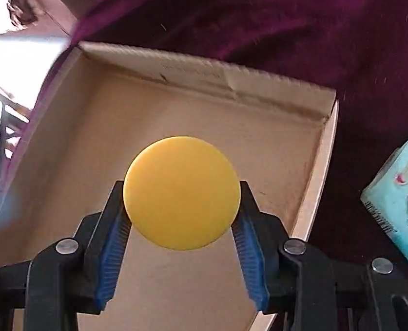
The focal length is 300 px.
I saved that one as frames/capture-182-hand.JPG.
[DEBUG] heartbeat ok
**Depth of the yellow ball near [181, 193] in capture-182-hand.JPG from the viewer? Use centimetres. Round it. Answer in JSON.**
{"answer_cm": 10}

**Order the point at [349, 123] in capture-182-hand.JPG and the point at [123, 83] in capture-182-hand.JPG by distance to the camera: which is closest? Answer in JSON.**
{"answer": "point at [349, 123] in capture-182-hand.JPG"}

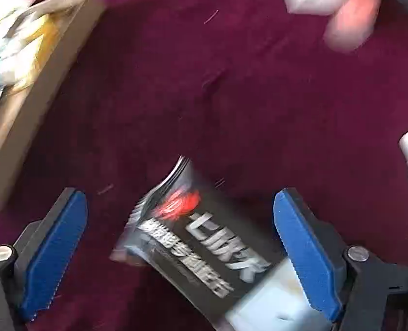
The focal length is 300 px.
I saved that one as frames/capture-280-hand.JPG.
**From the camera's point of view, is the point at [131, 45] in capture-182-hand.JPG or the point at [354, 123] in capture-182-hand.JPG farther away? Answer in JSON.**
{"answer": "point at [131, 45] in capture-182-hand.JPG"}

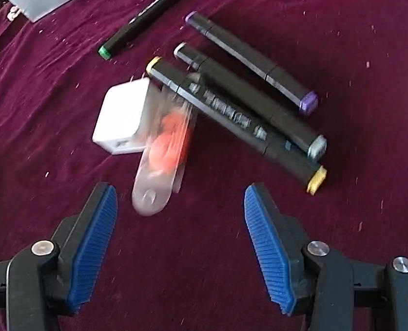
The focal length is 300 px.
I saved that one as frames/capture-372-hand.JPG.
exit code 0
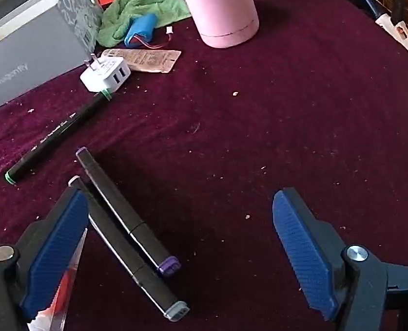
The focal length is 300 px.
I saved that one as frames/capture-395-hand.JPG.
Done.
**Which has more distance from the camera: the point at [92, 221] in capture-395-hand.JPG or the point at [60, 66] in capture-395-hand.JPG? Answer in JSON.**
{"answer": "point at [60, 66] in capture-395-hand.JPG"}

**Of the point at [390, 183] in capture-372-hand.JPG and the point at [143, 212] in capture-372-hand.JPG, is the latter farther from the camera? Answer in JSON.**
{"answer": true}

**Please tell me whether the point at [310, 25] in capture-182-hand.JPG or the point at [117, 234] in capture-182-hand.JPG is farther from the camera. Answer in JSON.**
{"answer": "point at [310, 25] in capture-182-hand.JPG"}

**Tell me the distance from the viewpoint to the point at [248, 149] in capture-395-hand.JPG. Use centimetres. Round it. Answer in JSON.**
{"answer_cm": 21}

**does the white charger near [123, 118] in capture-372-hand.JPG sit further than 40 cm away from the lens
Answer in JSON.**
{"answer": false}

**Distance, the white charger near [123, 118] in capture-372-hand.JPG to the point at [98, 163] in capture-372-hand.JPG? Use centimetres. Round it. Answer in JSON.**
{"answer_cm": 5}

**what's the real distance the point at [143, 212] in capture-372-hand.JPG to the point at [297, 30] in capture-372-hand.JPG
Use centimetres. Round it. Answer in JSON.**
{"answer_cm": 17}

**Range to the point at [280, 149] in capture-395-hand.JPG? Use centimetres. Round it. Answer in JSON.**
{"answer_cm": 20}

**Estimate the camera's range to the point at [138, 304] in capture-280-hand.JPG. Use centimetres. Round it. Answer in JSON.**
{"answer_cm": 17}

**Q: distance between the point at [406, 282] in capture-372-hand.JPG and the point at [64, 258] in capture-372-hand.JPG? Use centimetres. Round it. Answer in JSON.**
{"answer_cm": 9}

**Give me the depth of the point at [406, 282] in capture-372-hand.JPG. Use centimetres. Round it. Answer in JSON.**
{"answer_cm": 6}

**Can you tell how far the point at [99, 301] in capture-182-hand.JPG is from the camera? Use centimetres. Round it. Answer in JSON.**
{"answer_cm": 7}

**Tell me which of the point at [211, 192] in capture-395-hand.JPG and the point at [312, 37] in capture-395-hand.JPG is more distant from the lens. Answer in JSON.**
{"answer": "point at [312, 37] in capture-395-hand.JPG"}

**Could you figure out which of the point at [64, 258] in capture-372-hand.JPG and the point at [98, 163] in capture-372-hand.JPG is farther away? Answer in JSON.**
{"answer": "point at [98, 163] in capture-372-hand.JPG"}

